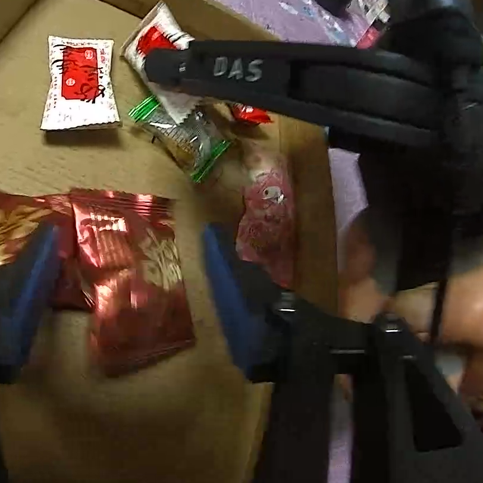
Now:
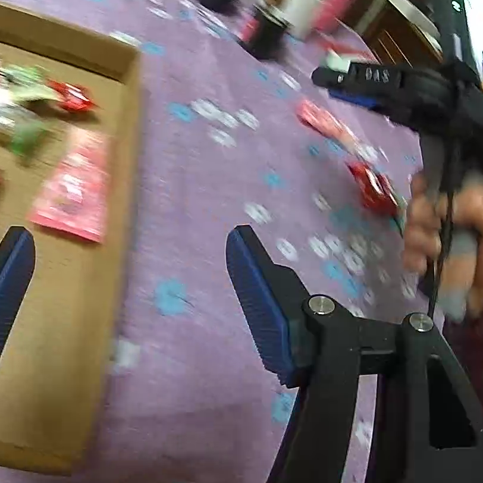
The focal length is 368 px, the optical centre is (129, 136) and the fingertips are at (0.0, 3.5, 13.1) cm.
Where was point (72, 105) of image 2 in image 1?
[242, 114]
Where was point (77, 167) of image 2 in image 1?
[275, 203]
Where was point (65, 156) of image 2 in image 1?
[255, 186]
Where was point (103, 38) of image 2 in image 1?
[261, 32]
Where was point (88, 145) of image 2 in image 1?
[280, 173]
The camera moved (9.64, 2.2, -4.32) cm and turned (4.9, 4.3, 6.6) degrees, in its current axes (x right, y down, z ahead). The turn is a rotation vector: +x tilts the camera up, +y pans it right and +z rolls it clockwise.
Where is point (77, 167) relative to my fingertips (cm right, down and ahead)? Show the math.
In image 1: (275, 203)
Lens distortion: noticeable, but triangulation still works here
Without the rotation = (275, 203) rotated by (-4.9, -4.3, -6.6) degrees = (255, 218)
Shift in x = 255 - 77 = 178 px
Pixels from centre = 255 - 129 = 126 px
Depth = (focal length · move right - pixels from centre · move ahead) / shift = (368 · 9.64 - 126 · (-4.32)) / 178 = (3547.52 - (-544.32)) / 178 = 4091.84 / 178 = 23.0 cm
Right of the camera = (x - centre x) · depth / focal length = (77 - 129) · 23.0 / 368 = -3.2 cm
Down from the camera = (y - centre y) · depth / focal length = (167 - 136) · 23.0 / 368 = 1.9 cm
Offset = (right, down, depth) - fingertips = (-3.2, 1.9, 23.0) - (0.0, 3.5, 13.1) = (-3.2, -1.6, 9.9) cm
Between the fingers? no
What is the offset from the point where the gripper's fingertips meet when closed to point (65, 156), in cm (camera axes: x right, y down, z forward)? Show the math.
In image 1: (255, 186)
Lens distortion: small
Without the rotation = (255, 186) rotated by (-4.9, -4.3, -6.6) degrees = (233, 204)
Shift in x = 233 - 65 = 168 px
Pixels from centre = 233 - 129 = 104 px
Depth = (focal length · move right - pixels from centre · move ahead) / shift = (368 · 9.64 - 104 · (-4.32)) / 168 = (3547.52 - (-449.28)) / 168 = 3996.8 / 168 = 23.8 cm
Right of the camera = (x - centre x) · depth / focal length = (65 - 129) · 23.8 / 368 = -4.1 cm
Down from the camera = (y - centre y) · depth / focal length = (156 - 136) · 23.8 / 368 = 1.3 cm
Offset = (right, down, depth) - fingertips = (-4.1, 1.3, 23.8) - (0.0, 3.5, 13.1) = (-4.1, -2.2, 10.7) cm
Between the fingers? no
